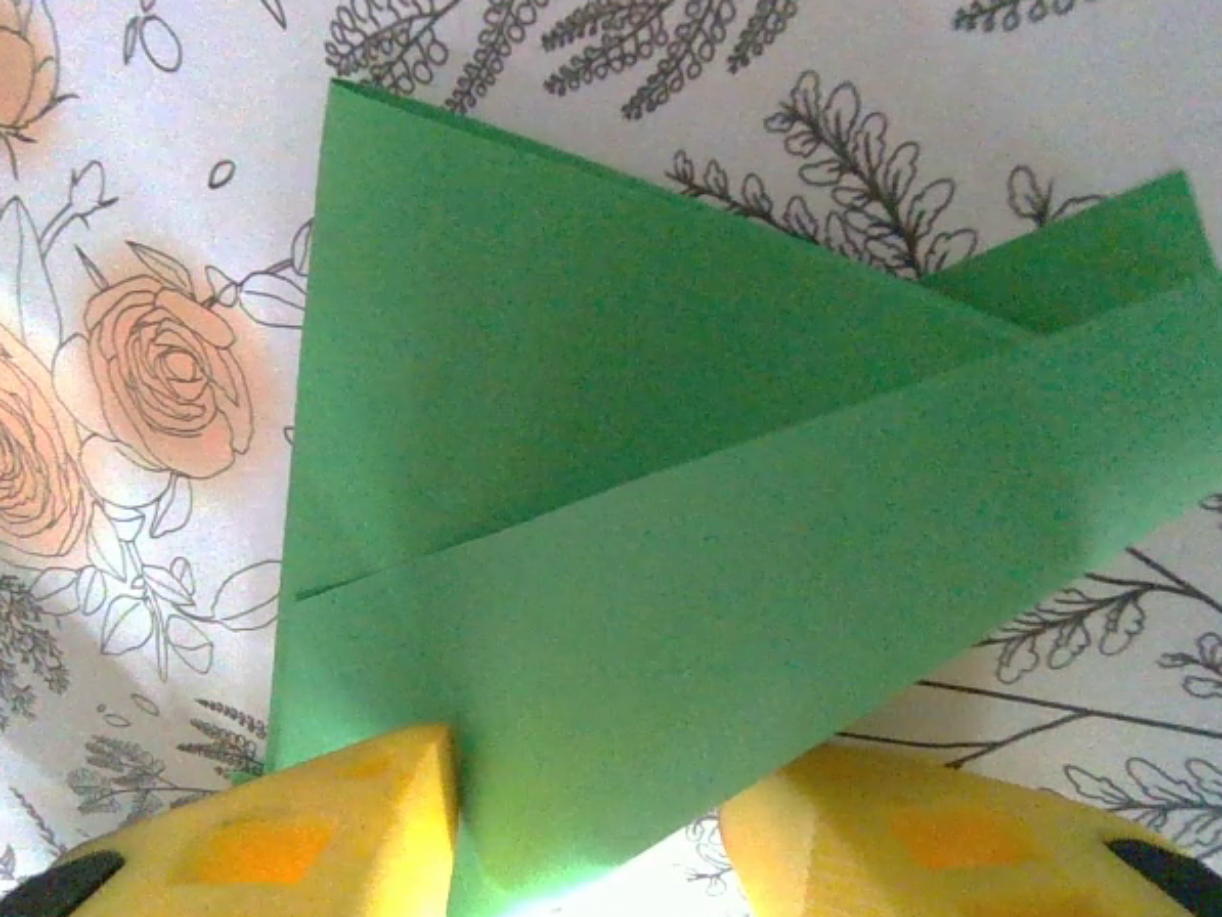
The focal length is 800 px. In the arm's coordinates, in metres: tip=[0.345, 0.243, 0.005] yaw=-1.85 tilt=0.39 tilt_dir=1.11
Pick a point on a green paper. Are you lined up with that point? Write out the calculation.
Green paper: pixel (664, 482)
Where the gripper would land: (609, 760)
Error right in the image: about 0.007 m
Error up in the image: about 0.038 m
Image right, in the arm's axes = (cos(yaw), sin(yaw)) = (cos(-1.85), sin(-1.85)) = (-0.276, -0.961)
Image up, in the arm's axes = (-sin(yaw), cos(yaw)) = (0.961, -0.276)
Move = error right * image right + error up * image up = 0.007 * (-0.276, -0.961) + 0.038 * (0.961, -0.276) = (0.035, -0.017) m
Goal = tip + move = (0.345, 0.243) + (0.035, -0.017) = (0.380, 0.226) m
Length of the move = sqrt(0.035^2 + (-0.017)^2) = 0.039 m
Lined up (within 0.02 m)? 0.039 >= 0.02, so no
